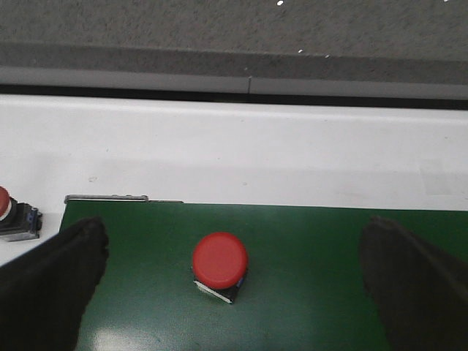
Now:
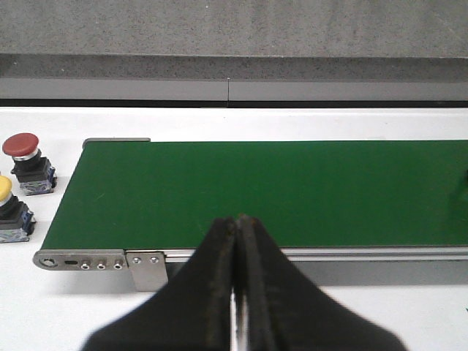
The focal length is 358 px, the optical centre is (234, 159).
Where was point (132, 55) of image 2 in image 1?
[124, 48]
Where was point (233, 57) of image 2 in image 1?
[259, 54]
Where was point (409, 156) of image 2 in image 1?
out of view
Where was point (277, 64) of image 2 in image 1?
[317, 64]
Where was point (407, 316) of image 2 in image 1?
out of view
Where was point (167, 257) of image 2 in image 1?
out of view
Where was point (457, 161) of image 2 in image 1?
out of view
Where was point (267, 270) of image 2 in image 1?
on the gripper
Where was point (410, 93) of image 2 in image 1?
out of view
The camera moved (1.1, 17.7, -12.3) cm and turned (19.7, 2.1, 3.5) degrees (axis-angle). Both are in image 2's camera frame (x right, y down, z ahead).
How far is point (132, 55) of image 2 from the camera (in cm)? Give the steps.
Same point in image 1: (124, 48)
Lens distortion: small
Corrected for the turn = (124, 48) rotated by (-19.7, -2.1, -3.5) degrees = (112, 181)
Disparity in y = 181 - 55 = 126 px
Pixels from centre = 181 - 159 = 22 px
Depth = (focal length · move down - pixels from centre · move ahead) / disparity = (358 · 17.7 - 22 · (-12.3)) / 126 = (6336.6 - (-270.6)) / 126 = 6607.2 / 126 = 52.4 cm
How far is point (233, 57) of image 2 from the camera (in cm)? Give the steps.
Same point in image 1: (259, 54)
Lens distortion: small
Corrected for the turn = (259, 54) rotated by (-19.7, -2.1, -3.5) degrees = (243, 179)
Disparity in y = 179 - 57 = 122 px
Pixels from centre = 179 - 159 = 20 px
Depth = (focal length · move down - pixels from centre · move ahead) / disparity = (358 · 17.7 - 20 · (-12.3)) / 122 = (6336.6 - (-246)) / 122 = 6582.6 / 122 = 54.0 cm
